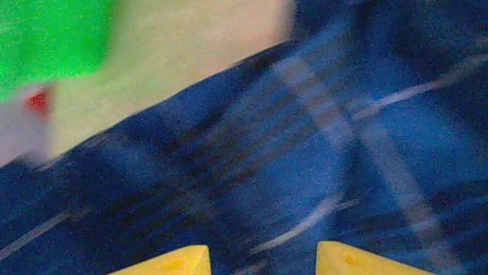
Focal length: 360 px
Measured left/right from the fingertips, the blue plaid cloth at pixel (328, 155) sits 0.033 metres right.
